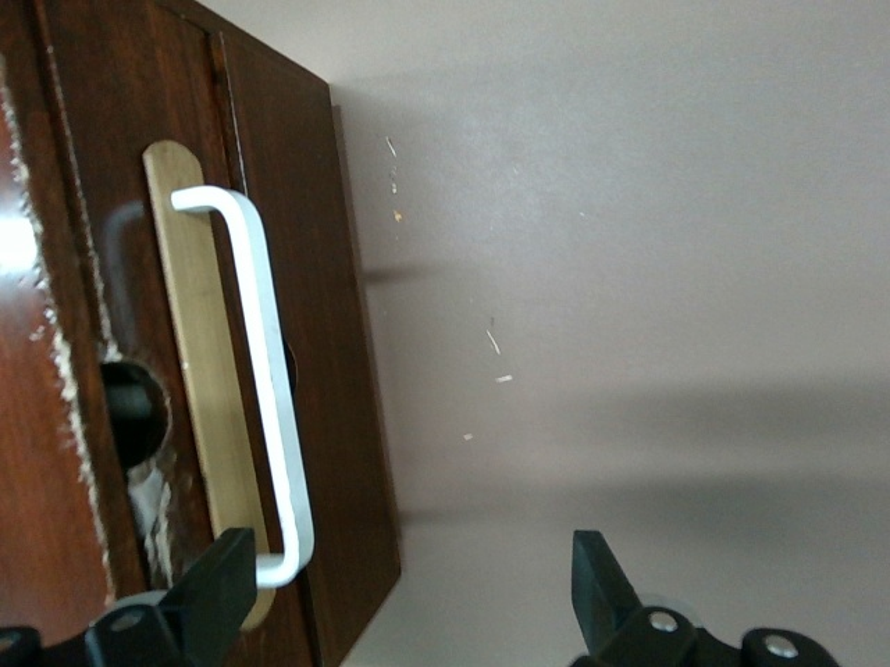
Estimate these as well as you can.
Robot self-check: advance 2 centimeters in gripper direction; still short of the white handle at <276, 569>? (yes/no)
Yes
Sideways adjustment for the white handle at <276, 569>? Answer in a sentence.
Measured sideways from the fingers, the position of the white handle at <276, 569> is 6.0 centimeters to the left.
